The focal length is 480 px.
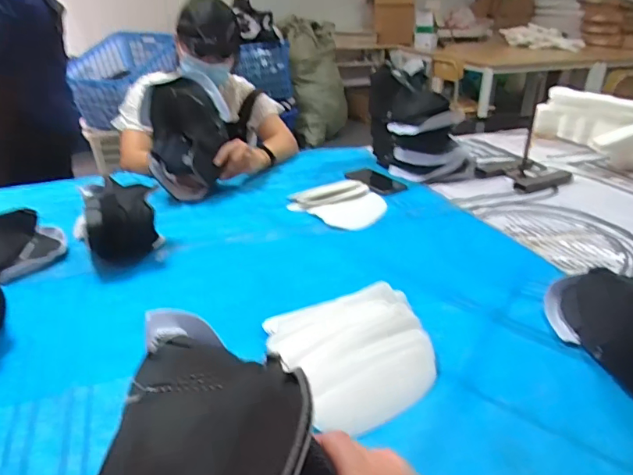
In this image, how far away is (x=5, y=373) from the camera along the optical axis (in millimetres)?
583

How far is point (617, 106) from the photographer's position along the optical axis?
46.79 inches

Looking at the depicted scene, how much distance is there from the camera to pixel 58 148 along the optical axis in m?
1.49

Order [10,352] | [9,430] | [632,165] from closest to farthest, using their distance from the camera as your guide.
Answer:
[9,430], [10,352], [632,165]

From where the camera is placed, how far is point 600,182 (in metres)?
1.04

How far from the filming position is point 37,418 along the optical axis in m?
0.52

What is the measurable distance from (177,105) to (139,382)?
0.80m

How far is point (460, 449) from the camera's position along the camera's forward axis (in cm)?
48.3

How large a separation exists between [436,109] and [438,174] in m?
0.14

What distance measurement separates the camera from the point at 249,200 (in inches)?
40.99

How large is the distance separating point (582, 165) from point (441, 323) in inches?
29.19

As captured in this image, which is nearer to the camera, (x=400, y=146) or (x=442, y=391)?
(x=442, y=391)

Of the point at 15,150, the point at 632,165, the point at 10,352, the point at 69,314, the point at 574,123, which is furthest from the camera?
the point at 15,150

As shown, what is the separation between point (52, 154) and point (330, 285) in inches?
46.14

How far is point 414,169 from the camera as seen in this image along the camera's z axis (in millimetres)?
1108

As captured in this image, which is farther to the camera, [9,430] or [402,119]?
[402,119]

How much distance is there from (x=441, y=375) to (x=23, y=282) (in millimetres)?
639

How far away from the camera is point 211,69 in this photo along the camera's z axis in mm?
1272

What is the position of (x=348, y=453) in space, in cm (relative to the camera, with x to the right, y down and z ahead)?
(1.8, 12.3, 27.5)

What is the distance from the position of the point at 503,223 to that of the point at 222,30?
79.9cm

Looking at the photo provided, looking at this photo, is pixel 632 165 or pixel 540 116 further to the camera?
pixel 540 116

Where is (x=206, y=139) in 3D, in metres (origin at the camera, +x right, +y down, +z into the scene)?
(-0.238, -0.212, 1.038)

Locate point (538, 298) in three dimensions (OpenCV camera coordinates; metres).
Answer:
(0.322, 0.089, 0.699)
